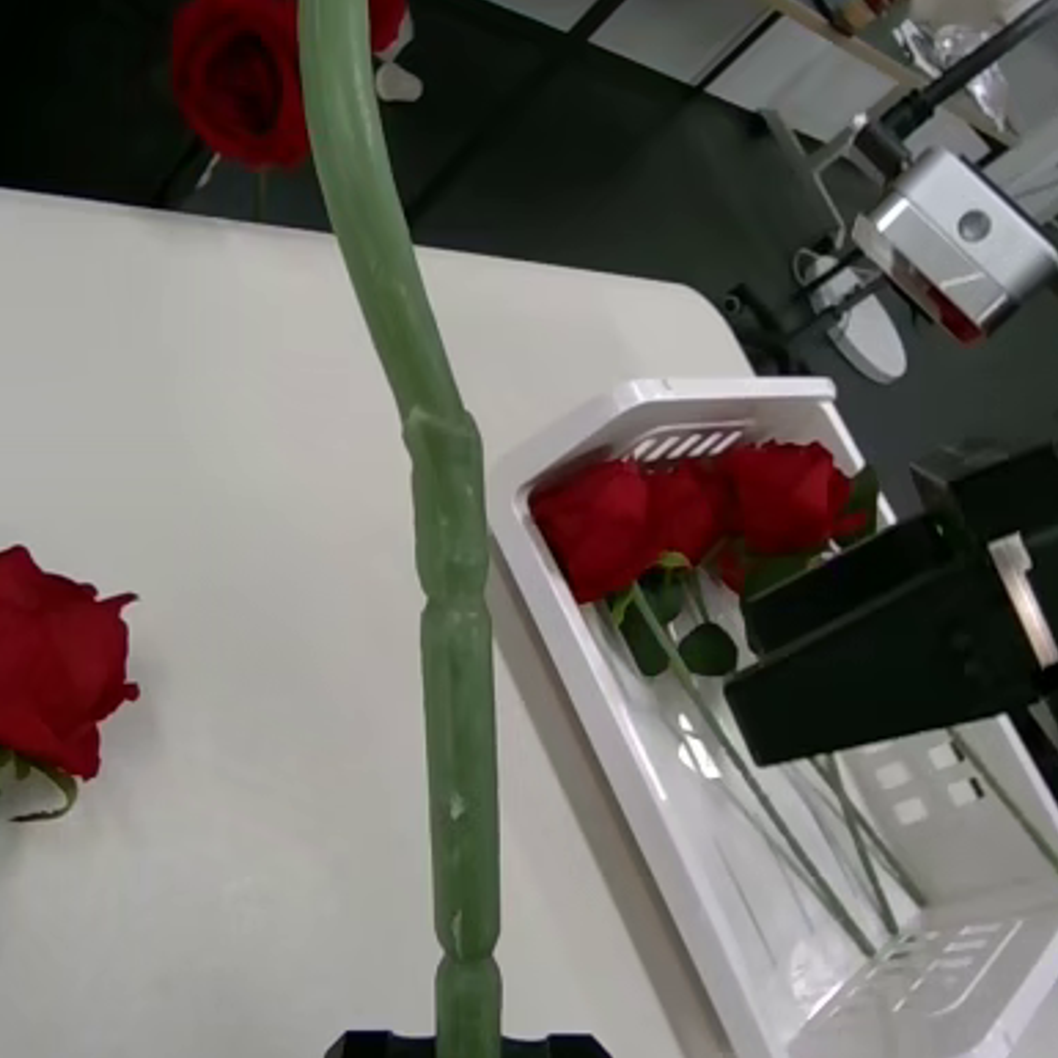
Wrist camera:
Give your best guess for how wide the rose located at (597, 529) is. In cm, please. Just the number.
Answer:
5.8
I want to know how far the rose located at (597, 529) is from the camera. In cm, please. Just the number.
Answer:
57.2
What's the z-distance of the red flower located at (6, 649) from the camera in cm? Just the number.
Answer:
34.7
